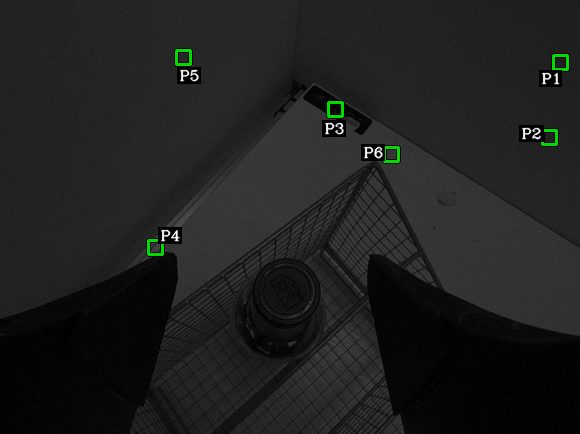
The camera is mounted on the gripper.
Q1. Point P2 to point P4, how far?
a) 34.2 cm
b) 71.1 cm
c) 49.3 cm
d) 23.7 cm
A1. c

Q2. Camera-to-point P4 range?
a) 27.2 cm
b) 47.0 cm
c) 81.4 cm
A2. b

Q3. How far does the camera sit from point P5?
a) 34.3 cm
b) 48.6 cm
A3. a

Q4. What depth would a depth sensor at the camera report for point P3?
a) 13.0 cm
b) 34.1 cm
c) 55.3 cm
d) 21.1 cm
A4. c

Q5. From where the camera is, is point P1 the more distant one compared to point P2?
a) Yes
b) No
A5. b

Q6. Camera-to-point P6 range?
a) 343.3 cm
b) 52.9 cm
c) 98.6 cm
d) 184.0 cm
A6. b

